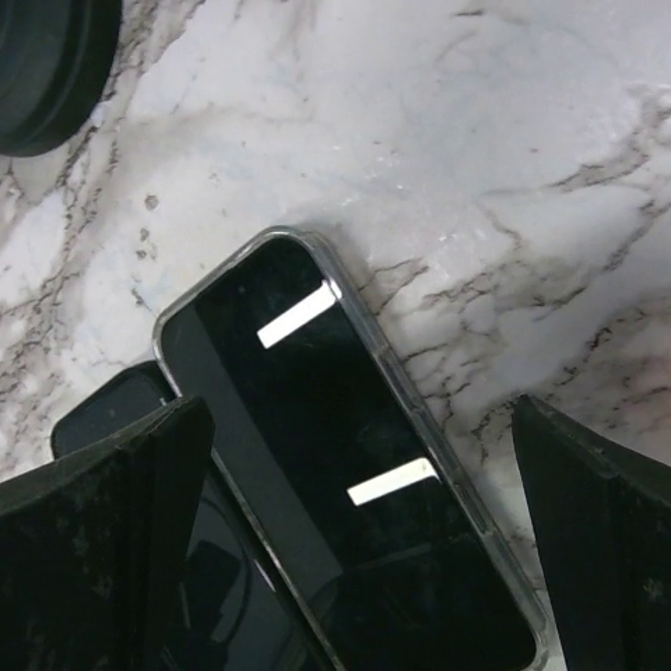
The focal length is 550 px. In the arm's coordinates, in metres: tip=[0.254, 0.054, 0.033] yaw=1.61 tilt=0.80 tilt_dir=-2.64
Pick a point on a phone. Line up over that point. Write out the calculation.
Phone: pixel (340, 469)
Spot straight below the gripper: (373, 402)
Error right in the picture ≈ -0.012 m
Error up in the picture ≈ -0.023 m
Picture right, in the arm's axes = (cos(yaw), sin(yaw)) = (cos(1.61), sin(1.61)) = (-0.039, 0.999)
Picture up, in the arm's axes = (-sin(yaw), cos(yaw)) = (-0.999, -0.039)
Move = error right × picture right + error up × picture up = -0.012 × (-0.039, 0.999) + (-0.023) × (-0.999, -0.039) = (0.023, -0.011) m
New position = tip + move = (0.254, 0.054) + (0.023, -0.011) = (0.277, 0.043) m
Distance to move = √(0.023² + (-0.011)²) = 0.025 m
Lined up before the move (within 0.02 m)? 0.025 ≥ 0.02, so no
